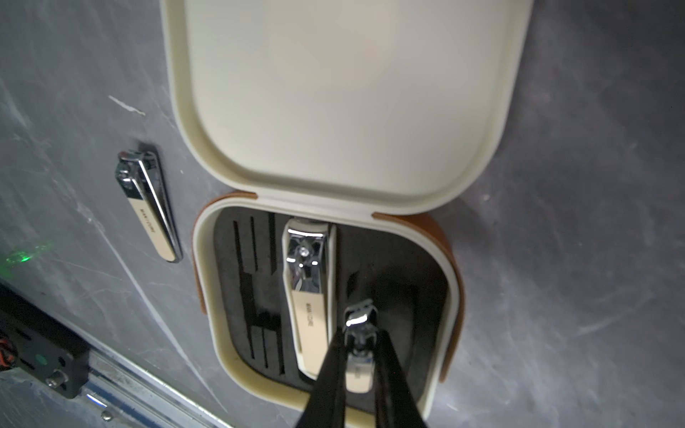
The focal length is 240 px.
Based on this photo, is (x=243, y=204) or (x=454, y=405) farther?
(x=454, y=405)

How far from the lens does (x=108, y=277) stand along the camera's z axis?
0.502 feet

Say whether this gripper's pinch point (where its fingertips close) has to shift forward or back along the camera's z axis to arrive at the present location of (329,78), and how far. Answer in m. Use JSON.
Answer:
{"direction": "back", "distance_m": 0.018}

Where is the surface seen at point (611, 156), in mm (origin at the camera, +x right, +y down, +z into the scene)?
(83, -16, 75)

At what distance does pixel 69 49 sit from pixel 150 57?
4.3 cm

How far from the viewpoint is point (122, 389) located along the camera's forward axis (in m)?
0.202

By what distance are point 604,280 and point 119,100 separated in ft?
0.684

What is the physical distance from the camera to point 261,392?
0.124 m

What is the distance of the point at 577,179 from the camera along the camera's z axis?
7.9 cm

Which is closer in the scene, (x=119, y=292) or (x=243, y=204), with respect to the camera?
(x=243, y=204)

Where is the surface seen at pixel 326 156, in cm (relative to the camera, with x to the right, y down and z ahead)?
(-0.7, -1.8, 8.3)

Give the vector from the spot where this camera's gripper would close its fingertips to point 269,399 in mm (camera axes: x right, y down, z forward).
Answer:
(-40, 40, 28)

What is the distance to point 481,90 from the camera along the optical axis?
0.073m

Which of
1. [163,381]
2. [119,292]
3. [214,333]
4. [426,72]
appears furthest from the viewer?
[163,381]

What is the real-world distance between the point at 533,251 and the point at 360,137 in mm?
76

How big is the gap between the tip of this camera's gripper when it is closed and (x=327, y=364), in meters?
0.017

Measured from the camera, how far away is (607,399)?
105 mm

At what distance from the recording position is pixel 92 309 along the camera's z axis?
0.170 meters

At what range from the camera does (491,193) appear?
0.086 meters

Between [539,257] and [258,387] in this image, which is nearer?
[539,257]

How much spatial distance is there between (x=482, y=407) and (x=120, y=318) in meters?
0.232

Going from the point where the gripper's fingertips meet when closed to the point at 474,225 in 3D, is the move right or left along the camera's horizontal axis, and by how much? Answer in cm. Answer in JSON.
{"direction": "right", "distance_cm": 4.8}

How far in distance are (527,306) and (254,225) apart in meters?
0.114

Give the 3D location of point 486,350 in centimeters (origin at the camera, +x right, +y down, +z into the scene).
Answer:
(6.4, 6.0, 11.0)

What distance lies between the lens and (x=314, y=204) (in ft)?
0.262

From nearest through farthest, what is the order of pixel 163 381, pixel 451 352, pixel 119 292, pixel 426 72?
pixel 426 72, pixel 451 352, pixel 119 292, pixel 163 381
